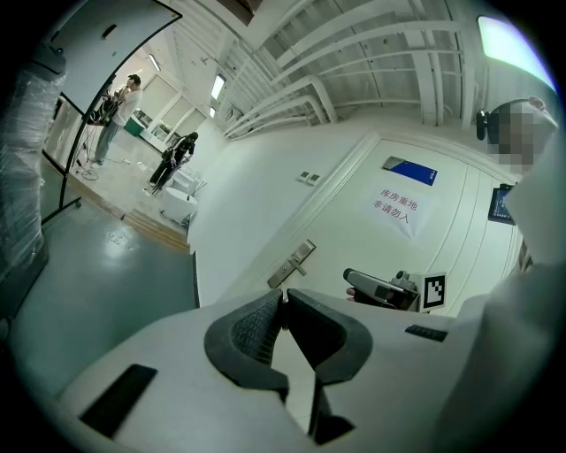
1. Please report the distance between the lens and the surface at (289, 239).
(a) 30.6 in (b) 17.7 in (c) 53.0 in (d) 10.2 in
a
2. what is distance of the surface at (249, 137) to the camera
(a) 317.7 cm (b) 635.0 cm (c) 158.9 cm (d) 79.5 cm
a
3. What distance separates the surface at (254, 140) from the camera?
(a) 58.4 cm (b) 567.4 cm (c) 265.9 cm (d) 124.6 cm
c
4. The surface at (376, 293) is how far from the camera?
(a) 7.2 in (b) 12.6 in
a
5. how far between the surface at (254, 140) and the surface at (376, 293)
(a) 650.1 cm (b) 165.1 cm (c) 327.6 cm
c
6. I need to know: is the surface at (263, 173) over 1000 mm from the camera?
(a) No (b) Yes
b
